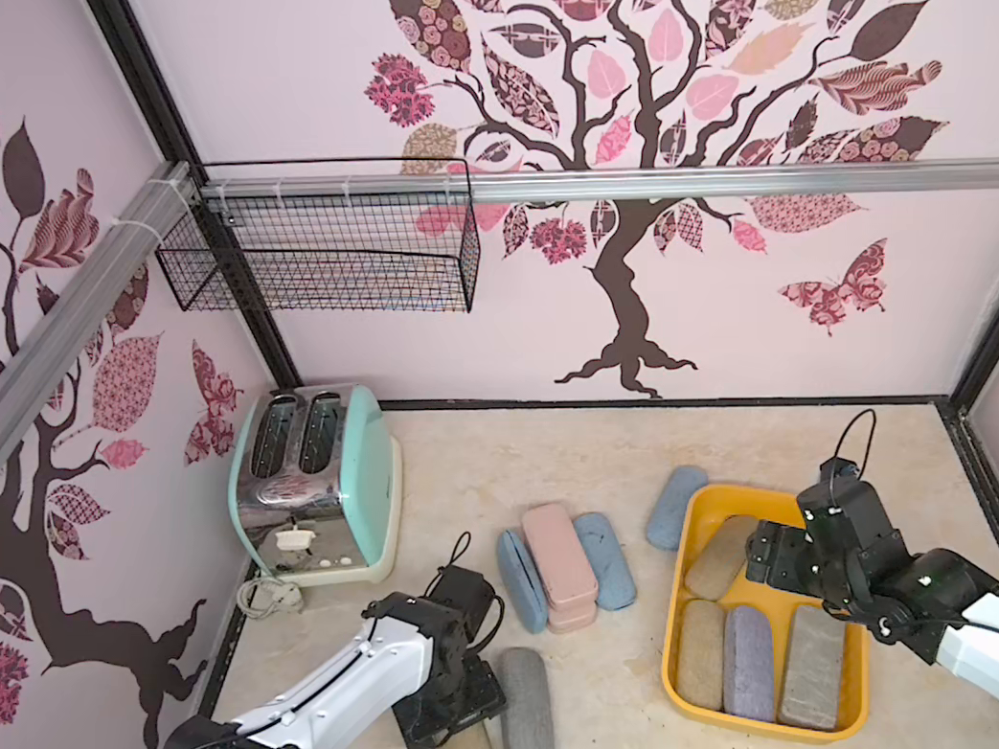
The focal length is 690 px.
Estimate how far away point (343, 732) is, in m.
0.513
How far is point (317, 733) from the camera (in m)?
0.474
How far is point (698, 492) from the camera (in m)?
1.027
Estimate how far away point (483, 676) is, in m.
0.792
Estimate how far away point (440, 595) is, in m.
0.722
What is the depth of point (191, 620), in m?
0.949
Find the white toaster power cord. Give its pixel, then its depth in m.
(259, 598), 0.990 m
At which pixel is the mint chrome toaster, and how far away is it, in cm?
(314, 473), 89.6 cm
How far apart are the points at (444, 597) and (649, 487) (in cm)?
47.5
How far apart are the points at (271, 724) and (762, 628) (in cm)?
62.7
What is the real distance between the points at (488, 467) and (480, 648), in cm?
44.2
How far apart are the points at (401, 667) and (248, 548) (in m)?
0.462
